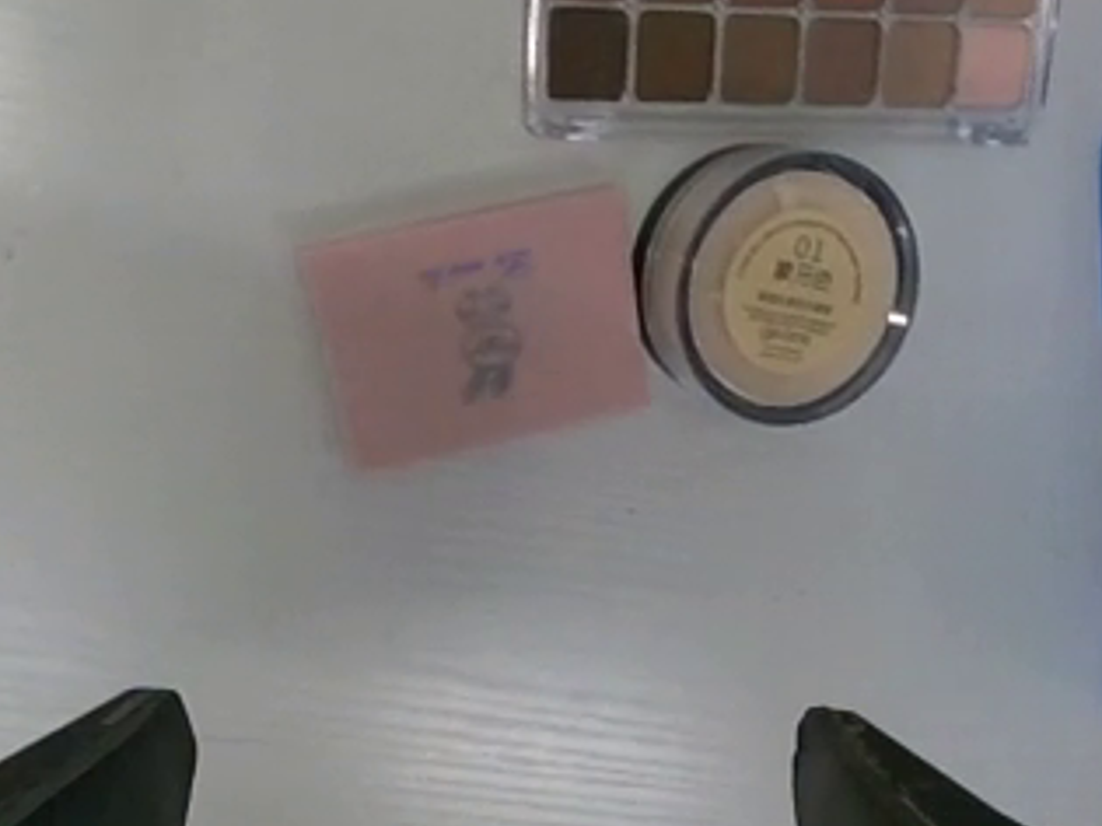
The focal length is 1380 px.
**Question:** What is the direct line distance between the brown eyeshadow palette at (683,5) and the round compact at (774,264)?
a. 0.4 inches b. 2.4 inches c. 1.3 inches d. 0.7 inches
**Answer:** b

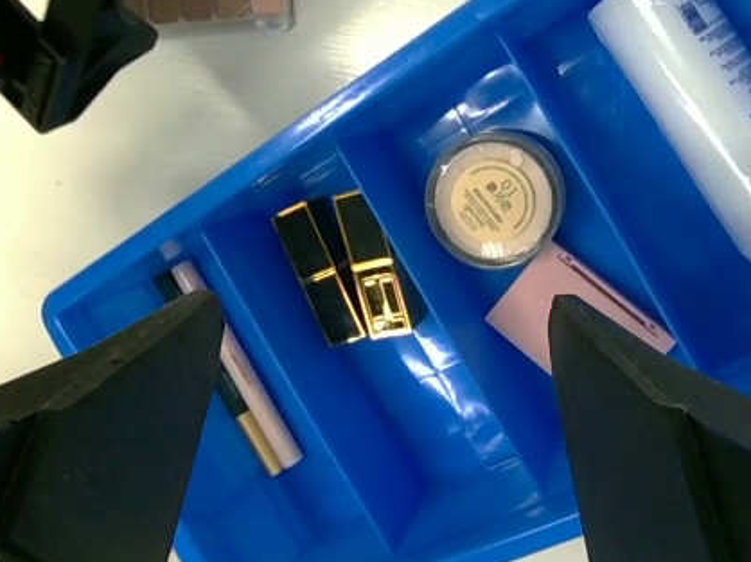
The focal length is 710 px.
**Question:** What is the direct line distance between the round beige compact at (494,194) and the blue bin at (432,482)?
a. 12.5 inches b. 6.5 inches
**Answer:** b

